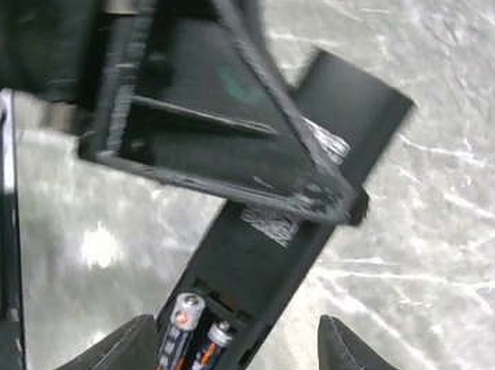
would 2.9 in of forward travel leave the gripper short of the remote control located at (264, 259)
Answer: no
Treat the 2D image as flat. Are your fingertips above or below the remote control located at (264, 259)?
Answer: below
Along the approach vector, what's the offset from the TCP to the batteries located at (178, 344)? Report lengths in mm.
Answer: roughly 23 mm
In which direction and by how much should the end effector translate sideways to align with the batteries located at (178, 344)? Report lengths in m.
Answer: left: 0.022 m
